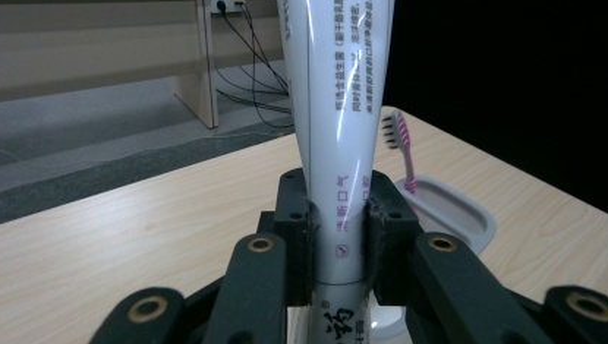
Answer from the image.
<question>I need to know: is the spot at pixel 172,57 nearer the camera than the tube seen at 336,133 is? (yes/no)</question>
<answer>No.</answer>
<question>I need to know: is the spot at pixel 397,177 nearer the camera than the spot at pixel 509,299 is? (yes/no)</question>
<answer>No.</answer>
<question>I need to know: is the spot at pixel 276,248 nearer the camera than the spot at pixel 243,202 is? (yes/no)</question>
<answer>Yes.</answer>
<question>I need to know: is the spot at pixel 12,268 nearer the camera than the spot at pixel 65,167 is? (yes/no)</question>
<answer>Yes.</answer>
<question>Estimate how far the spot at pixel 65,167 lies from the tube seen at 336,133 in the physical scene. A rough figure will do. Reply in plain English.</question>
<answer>The distance is about 179 centimetres.</answer>
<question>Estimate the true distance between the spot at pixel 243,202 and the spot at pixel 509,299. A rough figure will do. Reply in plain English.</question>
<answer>Somewhere around 35 centimetres.</answer>
